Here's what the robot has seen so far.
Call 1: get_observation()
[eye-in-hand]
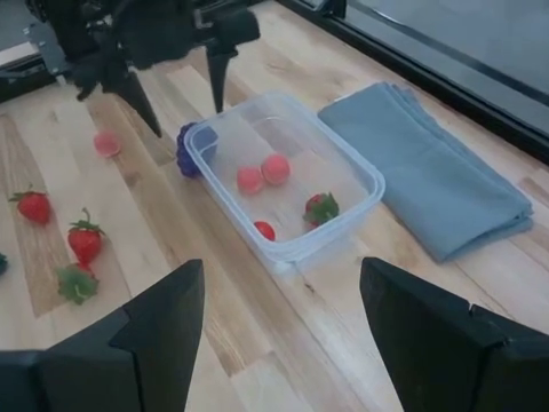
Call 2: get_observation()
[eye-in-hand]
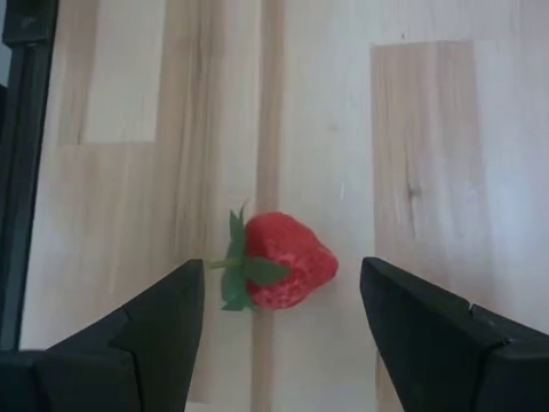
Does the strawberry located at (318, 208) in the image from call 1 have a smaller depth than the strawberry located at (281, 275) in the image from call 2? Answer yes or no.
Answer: no
